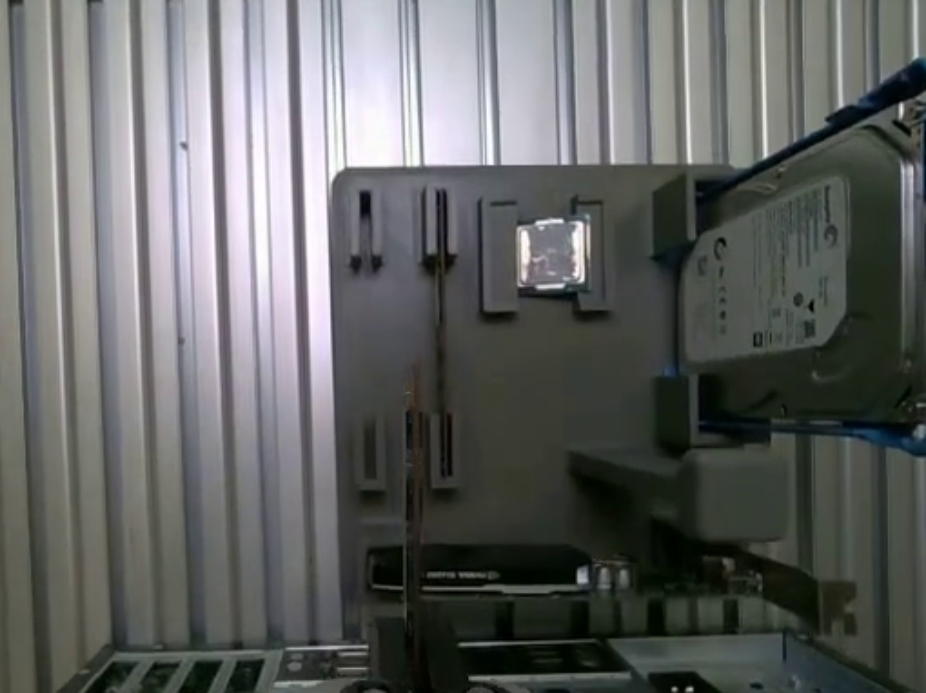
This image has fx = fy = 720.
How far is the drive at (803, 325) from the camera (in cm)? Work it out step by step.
Actual size ≈ 9.7 cm
Edge pixels: (796, 157), (808, 419)
Apparent size = sqrt((808 - 796)^2 + (419 - 157)^2) = 262 px
Distance from the camera = focal length * actual size / apparent size = 720 * 9.7 / 262 = 26.7 cm
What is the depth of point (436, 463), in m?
0.342
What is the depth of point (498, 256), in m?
0.348
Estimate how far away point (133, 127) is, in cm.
35.8
